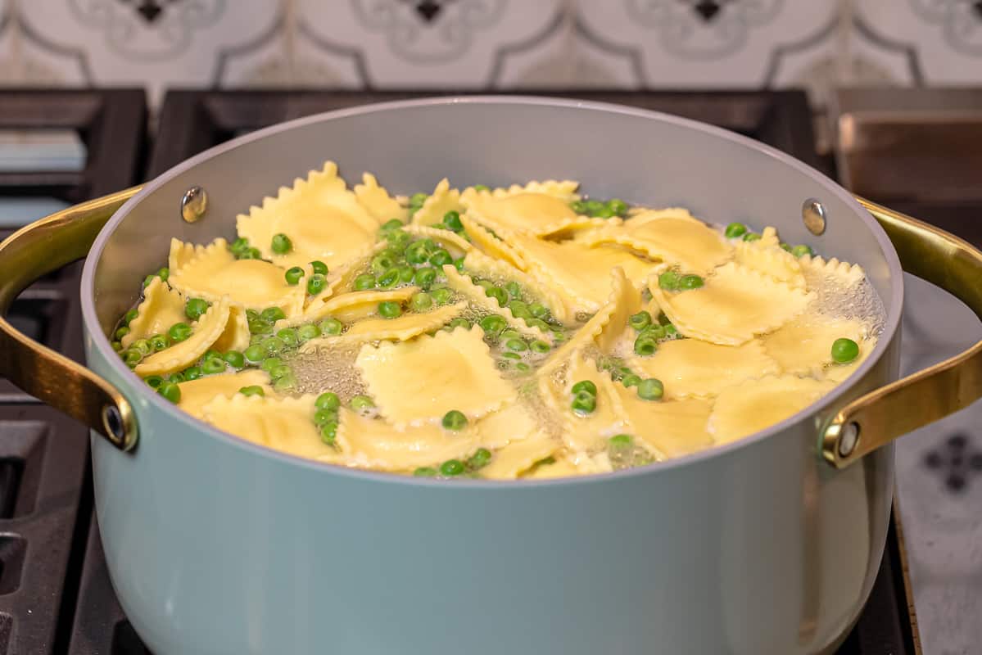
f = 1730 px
Report the depth value at the square ravioli located at [433, 378].
A. 57.9 cm B. 28.9 cm
A. 57.9 cm

Estimate the distance that separates the square ravioli located at [433, 378] and the point at [256, 411].
A. 6.1 cm B. 3.0 cm
A. 6.1 cm

Range to the point at [256, 411]?
A. 35.2 cm B. 56.0 cm C. 141.2 cm D. 88.9 cm
B. 56.0 cm

Please report the distance between the lens and the point at [452, 250].
A. 137.9 cm B. 67.5 cm C. 281.6 cm D. 33.1 cm
B. 67.5 cm

what depth is the point at [306, 137] at
A. 39.7 cm B. 67.1 cm
B. 67.1 cm

Find the depth of the point at [473, 431].
A. 55.7 cm B. 115.3 cm
A. 55.7 cm

